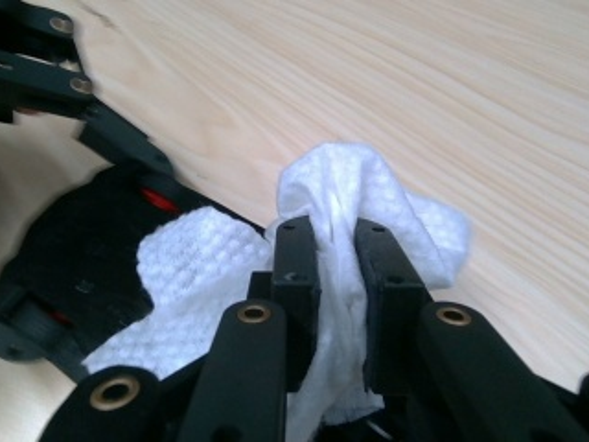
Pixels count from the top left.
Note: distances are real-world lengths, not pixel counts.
As the crow flies, the spot at column 63, row 218 to the spot at column 558, row 372 is 18cm.
Going straight from the spot at column 11, row 162 to the spot at column 232, row 205 covers 12cm.
The z-distance from the camera to the spot at column 558, row 372 is 13cm.
From the viewpoint, the spot at column 11, row 371 is farther than the spot at column 321, row 260 by approximately 5cm.
From the lens, the spot at column 63, row 218 is about 14cm away.
Of the two, the spot at column 183, row 218 and the spot at column 11, row 162, the one nearest the camera is the spot at column 183, row 218.
The distance of the spot at column 11, row 371 from the spot at column 321, row 260 is about 13cm.
